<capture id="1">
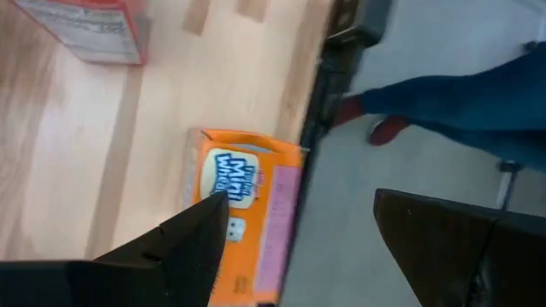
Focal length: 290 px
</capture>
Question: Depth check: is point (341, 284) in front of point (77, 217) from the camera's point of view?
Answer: No.

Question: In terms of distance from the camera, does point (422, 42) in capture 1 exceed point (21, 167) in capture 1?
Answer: Yes.

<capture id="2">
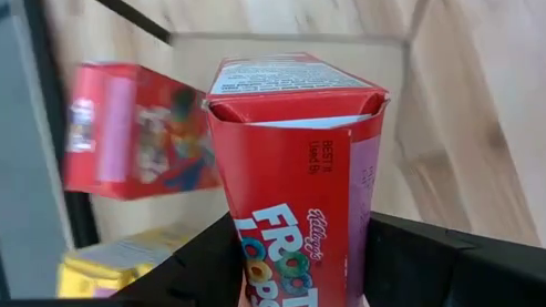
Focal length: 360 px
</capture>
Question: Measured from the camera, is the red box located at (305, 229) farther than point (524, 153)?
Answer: No.

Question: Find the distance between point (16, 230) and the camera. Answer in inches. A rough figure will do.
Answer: 54 in.

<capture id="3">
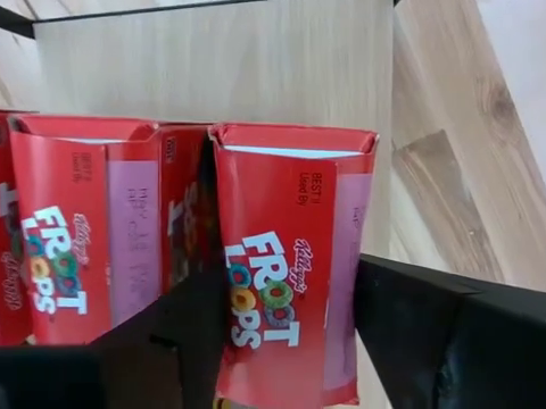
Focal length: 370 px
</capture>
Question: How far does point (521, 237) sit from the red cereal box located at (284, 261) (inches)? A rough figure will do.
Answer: 9 in.

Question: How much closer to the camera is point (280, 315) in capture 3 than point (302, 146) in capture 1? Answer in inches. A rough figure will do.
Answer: 7 in.

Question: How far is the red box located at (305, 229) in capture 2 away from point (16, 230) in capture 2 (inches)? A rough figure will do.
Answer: 67 in.

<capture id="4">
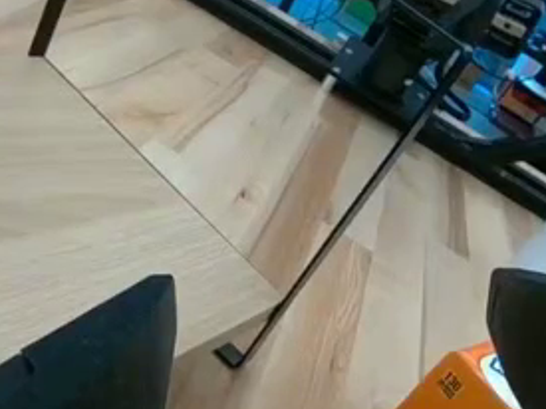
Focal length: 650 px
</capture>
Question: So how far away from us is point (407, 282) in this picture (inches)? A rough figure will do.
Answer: 18 in.

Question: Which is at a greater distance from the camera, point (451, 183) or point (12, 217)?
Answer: Point (451, 183).

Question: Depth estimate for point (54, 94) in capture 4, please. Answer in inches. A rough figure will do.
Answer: 13 in.

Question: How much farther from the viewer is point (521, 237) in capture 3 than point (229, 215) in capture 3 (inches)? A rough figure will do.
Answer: 7 in.

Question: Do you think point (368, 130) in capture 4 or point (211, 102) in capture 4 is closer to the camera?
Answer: Point (211, 102) in capture 4.

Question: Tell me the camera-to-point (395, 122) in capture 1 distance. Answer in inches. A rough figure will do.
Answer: 44 in.

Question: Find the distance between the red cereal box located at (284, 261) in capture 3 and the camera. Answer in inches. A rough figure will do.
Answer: 3 in.

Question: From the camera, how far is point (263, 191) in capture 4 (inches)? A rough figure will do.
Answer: 18 in.

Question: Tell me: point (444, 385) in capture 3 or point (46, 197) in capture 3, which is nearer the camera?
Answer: Point (444, 385) in capture 3.

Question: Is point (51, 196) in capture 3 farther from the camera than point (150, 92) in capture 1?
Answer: No.

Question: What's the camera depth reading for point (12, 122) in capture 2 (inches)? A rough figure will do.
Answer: 55 in.

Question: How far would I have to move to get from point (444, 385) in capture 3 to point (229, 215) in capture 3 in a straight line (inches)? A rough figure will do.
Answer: 2 in.

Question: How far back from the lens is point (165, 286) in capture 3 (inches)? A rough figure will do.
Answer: 4 in.

